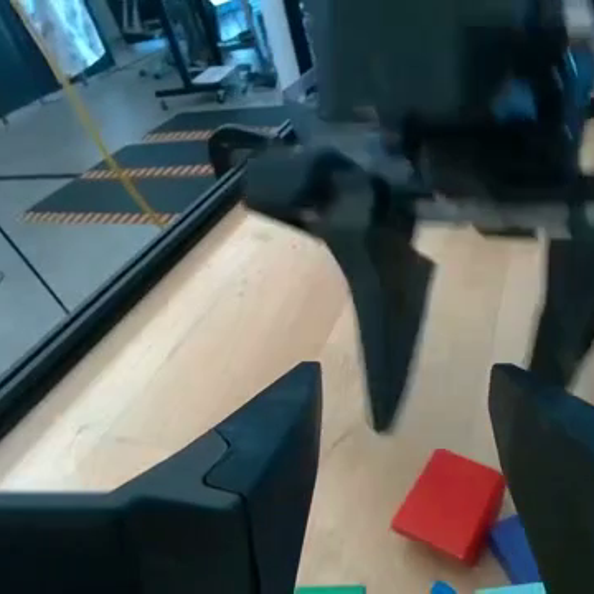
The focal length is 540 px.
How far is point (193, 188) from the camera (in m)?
2.808
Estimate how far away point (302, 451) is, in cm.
8.5
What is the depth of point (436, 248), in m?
0.372
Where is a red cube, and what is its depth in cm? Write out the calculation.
Position in the image: (449, 509)
Edge pixels: (415, 487), (493, 522)
Size in pixels = √((493 − 415)² + (522 − 487)²) = 85 px
True size ≈ 3.0 cm
Depth = focal length × true size ÷ size in pixels = 540 × 3.0 ÷ 85 = 19.1 cm
